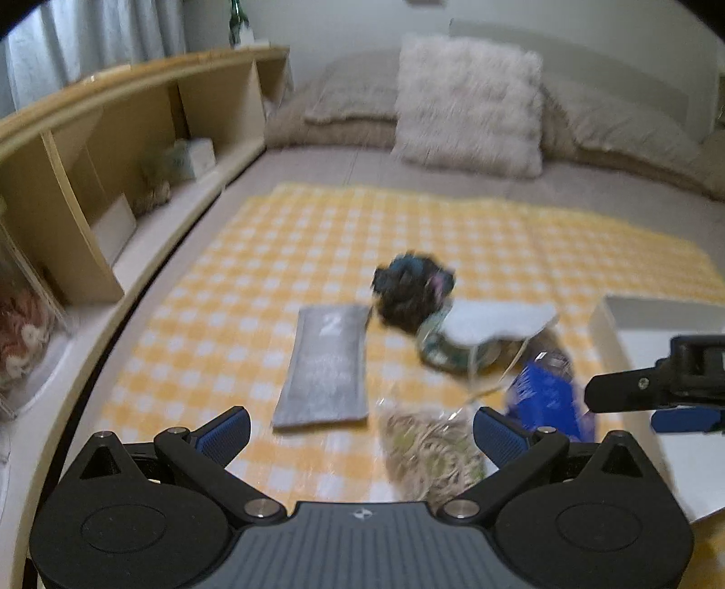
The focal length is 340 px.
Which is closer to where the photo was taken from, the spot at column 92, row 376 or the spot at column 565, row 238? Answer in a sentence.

Checking the spot at column 92, row 376 against the spot at column 565, row 238, the one with less depth is the spot at column 92, row 376.

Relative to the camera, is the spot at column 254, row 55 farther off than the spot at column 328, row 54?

No.

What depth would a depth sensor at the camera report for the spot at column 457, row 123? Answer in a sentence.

The image puts the spot at column 457, row 123 at a depth of 62.9 centimetres.

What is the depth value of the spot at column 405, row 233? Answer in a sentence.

Along the camera's viewing axis, the spot at column 405, row 233 is 50.6 centimetres out.

